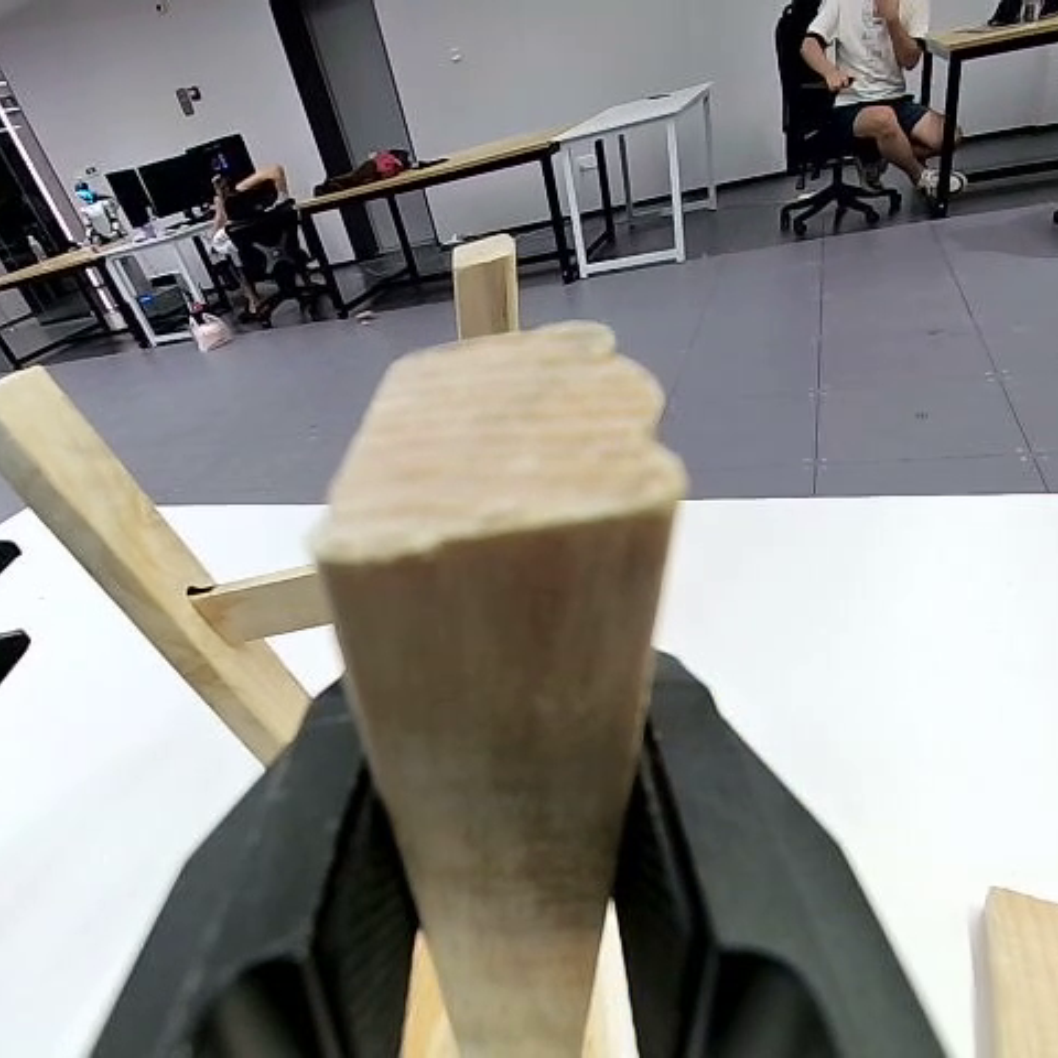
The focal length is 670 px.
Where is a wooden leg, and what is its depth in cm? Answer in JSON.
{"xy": [492, 556], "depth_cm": 5.2}
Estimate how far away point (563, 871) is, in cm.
6.9
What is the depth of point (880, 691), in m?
0.321
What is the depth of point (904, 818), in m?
0.272
